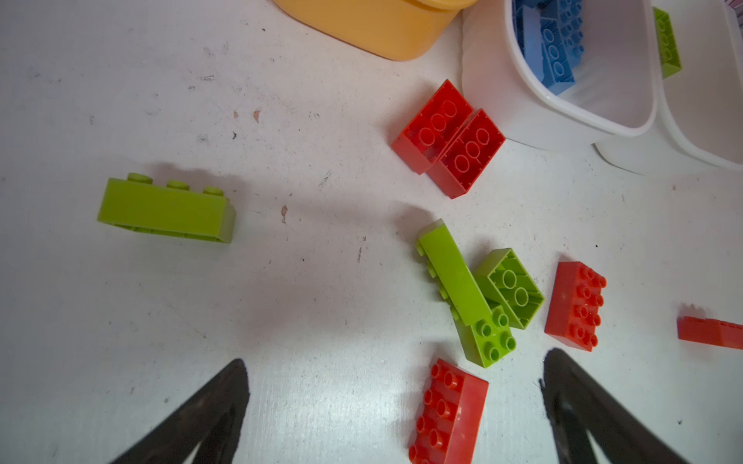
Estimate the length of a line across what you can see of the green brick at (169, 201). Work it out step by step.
Actual size ≈ 2.5 cm
Edges: (163, 234), (173, 181)
Size in pixels = √((173 - 163)² + (234 - 181)²) = 54 px
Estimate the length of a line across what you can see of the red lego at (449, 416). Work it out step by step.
Actual size ≈ 3.5 cm
Edges: (424, 410), (479, 425)
Size in pixels = √((479 - 424)² + (425 - 410)²) = 57 px
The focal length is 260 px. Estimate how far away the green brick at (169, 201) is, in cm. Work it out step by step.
Depth = focal length × actual size / size in pixels = 260 × 2.5 / 54 = 12.0 cm
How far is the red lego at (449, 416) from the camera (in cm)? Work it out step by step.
Depth = focal length × actual size / size in pixels = 260 × 3.5 / 57 = 16.0 cm
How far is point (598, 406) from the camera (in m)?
0.067
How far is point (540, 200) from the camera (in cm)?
24.8
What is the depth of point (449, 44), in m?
0.237
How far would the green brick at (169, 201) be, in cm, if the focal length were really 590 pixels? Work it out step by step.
Depth = focal length × actual size / size in pixels = 590 × 2.5 / 54 = 27.3 cm
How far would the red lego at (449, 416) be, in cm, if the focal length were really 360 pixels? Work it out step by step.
Depth = focal length × actual size / size in pixels = 360 × 3.5 / 57 = 22.1 cm
